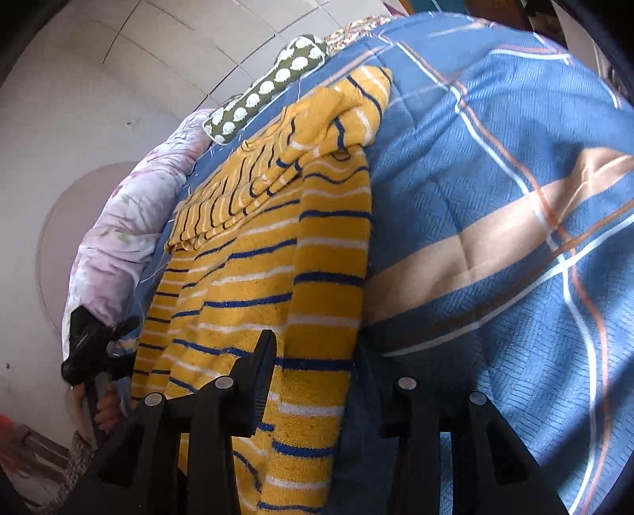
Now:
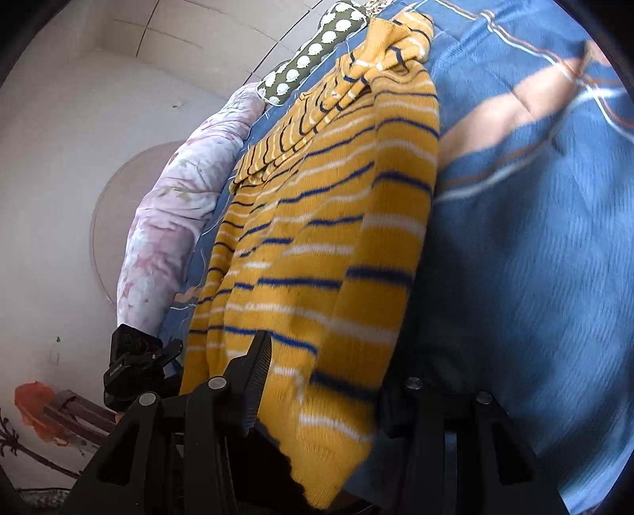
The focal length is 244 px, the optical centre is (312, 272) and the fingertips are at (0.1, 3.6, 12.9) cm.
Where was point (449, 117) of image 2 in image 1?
[378, 255]
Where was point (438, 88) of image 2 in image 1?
[374, 203]
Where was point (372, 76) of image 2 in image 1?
[306, 163]
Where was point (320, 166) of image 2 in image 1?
[243, 272]
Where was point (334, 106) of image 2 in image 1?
[264, 191]
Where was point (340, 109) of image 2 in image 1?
[271, 195]
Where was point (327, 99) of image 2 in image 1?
[258, 182]
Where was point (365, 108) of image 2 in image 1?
[294, 205]
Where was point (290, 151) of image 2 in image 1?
[220, 228]
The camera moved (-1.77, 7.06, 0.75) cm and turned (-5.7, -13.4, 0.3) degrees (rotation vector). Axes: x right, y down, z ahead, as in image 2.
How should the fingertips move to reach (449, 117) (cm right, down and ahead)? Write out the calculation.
Same point in image 1: (378, 255)
Lens distortion: too large to triangulate
Estimated depth ~ 11.0 cm
Right of the camera ~ 8.4 cm
Down from the camera ~ -9.6 cm
From the fingertips = (right, down, depth) - fingertips = (8.4, -9.6, 11.0) - (0.1, 3.6, 12.9) = (8.3, -13.2, -1.9) cm
Between the fingers? no
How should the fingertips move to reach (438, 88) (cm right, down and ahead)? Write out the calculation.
Same point in image 1: (374, 203)
Lens distortion: too large to triangulate
Estimated depth ~ 12.4 cm
Right of the camera ~ 9.4 cm
Down from the camera ~ -13.8 cm
From the fingertips = (right, down, depth) - fingertips = (9.4, -13.8, 12.4) - (0.1, 3.6, 12.9) = (9.3, -17.4, -0.5) cm
Between the fingers? no
